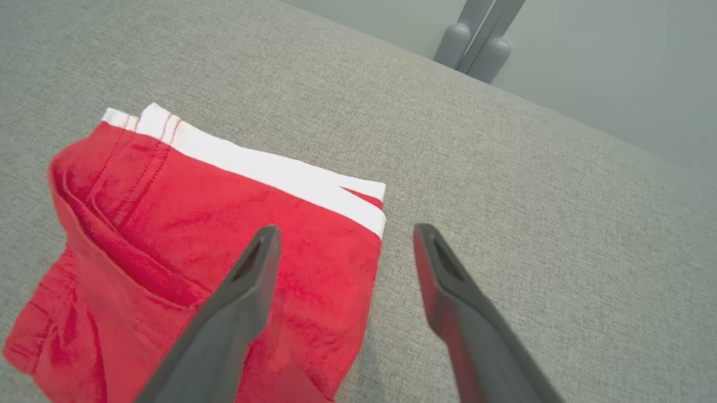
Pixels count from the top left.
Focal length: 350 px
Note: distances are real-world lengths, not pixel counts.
The distance from the point at (x=441, y=195) to the point at (x=275, y=75) is 6.2in.
From the viewpoint of this photo, the point at (x=94, y=314) is 5.7in away.
Depth comparison of the point at (x=25, y=205) and the point at (x=112, y=87): the farther is the point at (x=112, y=87).
distance from the point at (x=577, y=368) to the point at (x=25, y=205) is roughly 13.6in
The difference in camera distance, the point at (x=405, y=20) minus the point at (x=577, y=368), is 14.3in.
